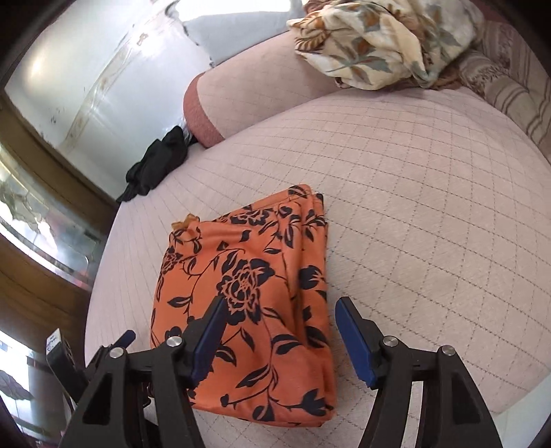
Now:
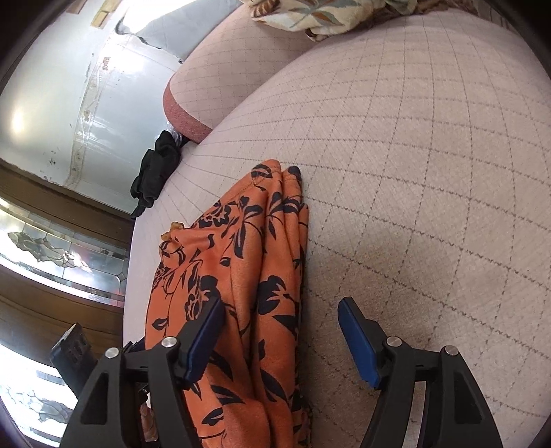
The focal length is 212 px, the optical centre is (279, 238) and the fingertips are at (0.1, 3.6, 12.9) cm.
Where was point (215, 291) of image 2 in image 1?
[269, 270]
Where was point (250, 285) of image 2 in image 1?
[297, 268]
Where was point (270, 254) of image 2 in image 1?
[308, 251]
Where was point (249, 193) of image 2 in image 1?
[289, 205]
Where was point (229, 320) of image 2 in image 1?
[284, 289]
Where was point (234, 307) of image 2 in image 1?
[287, 281]
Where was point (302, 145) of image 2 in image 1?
[324, 179]
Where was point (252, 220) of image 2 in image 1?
[297, 224]
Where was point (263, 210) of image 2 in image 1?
[301, 220]
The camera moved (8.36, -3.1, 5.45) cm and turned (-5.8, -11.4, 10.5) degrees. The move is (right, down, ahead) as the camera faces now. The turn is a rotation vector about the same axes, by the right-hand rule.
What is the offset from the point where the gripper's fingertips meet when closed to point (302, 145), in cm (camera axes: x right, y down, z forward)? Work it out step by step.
Match in image 1: (324, 179)
Lens distortion: small
Corrected for the turn = (324, 179) rotated by (5.8, 11.4, -10.5) degrees = (358, 139)
Parallax in x = 358 - 302 = 56 px
Pixels from centre = 358 - 279 = 79 px
Depth = (focal length * move right - pixels from centre * move ahead) / parallax = (212 * 8.36 - 79 * 5.45) / 56 = (1772.32 - 430.55) / 56 = 1341.77 / 56 = 24.0 cm
Right of the camera ≈ 2.8 cm
Down from the camera ≈ -11.3 cm
From the fingertips = (right, down, depth) - fingertips = (2.8, -11.3, 24.0) - (0.1, 3.6, 12.9) = (2.7, -14.9, 11.1) cm
Would the fingertips close on that exact spot? no
